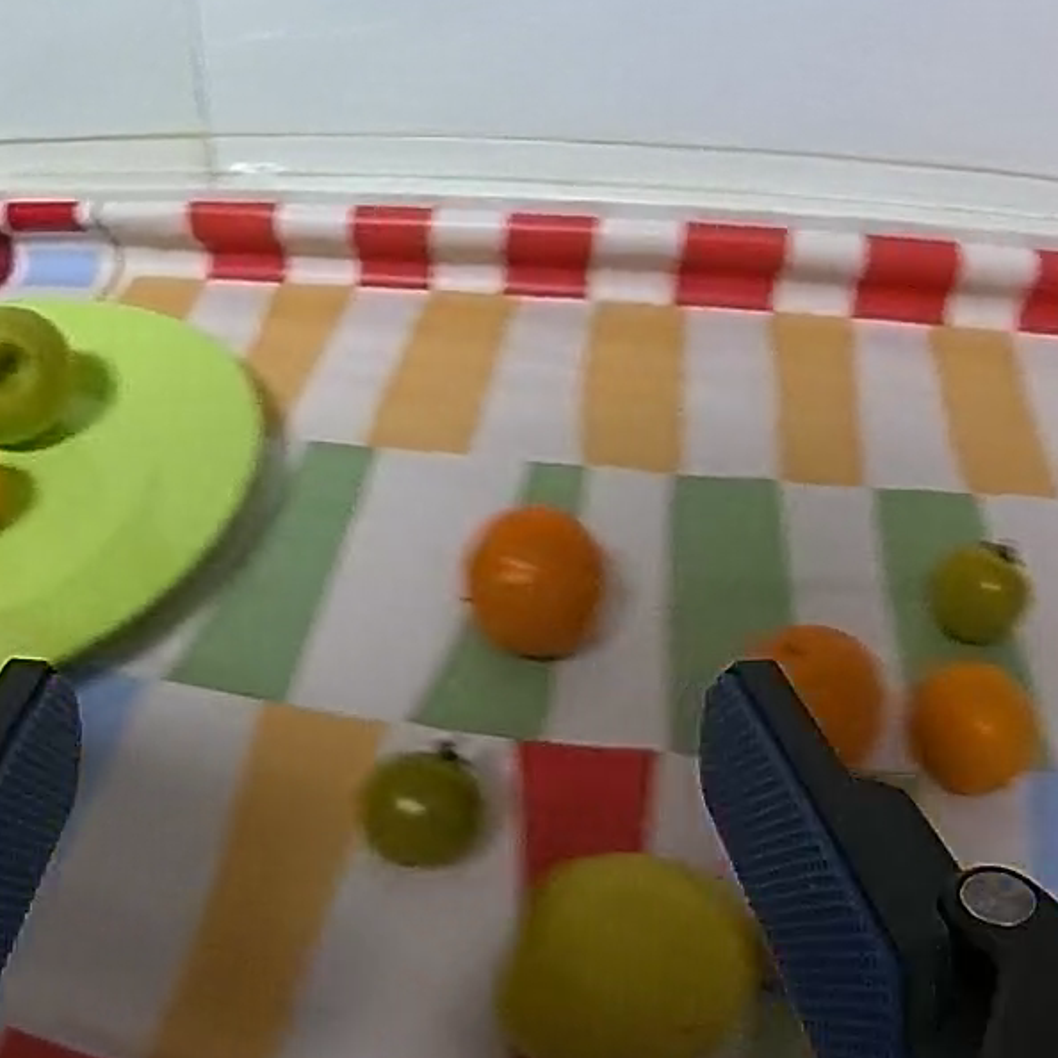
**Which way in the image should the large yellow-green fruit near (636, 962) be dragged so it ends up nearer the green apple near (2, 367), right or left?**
left

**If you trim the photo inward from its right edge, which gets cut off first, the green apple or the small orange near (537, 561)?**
the small orange

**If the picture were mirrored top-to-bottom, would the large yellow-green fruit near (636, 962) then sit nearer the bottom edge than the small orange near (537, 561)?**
no

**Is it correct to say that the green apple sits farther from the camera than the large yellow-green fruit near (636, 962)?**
yes

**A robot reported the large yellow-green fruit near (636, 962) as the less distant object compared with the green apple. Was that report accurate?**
yes

